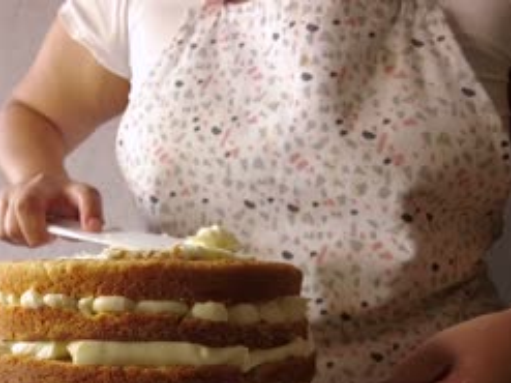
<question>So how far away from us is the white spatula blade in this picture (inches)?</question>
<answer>38.7 inches</answer>
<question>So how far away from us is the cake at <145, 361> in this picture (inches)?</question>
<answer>33.5 inches</answer>
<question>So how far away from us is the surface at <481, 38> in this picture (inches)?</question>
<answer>40.4 inches</answer>
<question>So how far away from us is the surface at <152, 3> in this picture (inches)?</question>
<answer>45.8 inches</answer>
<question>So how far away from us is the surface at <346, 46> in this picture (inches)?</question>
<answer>40.9 inches</answer>
